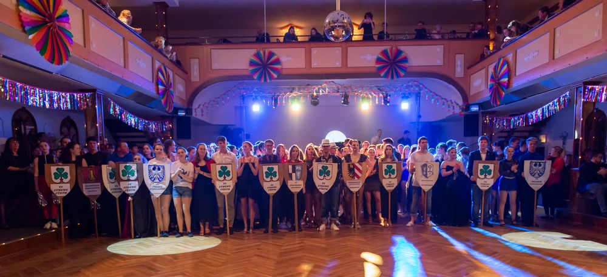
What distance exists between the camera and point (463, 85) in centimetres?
872

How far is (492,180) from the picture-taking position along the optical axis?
4.99 meters

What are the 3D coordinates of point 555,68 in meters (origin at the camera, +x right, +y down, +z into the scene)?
(4.51, -1.26, 5.48)

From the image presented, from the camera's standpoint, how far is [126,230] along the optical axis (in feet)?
15.5

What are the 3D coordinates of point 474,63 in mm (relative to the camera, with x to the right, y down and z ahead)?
(4635, -2026, 8266)

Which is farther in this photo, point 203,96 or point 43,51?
point 203,96

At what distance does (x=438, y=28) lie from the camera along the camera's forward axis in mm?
9344

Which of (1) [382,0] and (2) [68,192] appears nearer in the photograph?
(2) [68,192]

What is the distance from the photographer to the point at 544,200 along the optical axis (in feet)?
19.1

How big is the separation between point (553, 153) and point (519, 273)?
3.68 m

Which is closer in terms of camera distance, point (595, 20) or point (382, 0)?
point (595, 20)

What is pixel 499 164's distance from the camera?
16.8 feet

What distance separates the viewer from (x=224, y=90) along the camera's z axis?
10586 mm

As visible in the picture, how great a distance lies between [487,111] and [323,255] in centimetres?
752

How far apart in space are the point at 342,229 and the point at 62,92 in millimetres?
5352

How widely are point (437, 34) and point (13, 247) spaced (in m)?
10.3

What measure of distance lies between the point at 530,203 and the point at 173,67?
8424 millimetres

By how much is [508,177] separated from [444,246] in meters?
2.11

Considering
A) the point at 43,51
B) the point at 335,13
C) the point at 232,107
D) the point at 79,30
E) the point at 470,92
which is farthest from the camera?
the point at 232,107

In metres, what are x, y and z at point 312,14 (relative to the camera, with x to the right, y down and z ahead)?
(0.32, -4.45, 11.02)

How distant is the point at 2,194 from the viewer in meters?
4.86

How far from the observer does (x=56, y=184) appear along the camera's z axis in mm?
4477

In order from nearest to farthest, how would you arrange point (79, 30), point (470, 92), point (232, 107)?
point (79, 30) < point (470, 92) < point (232, 107)
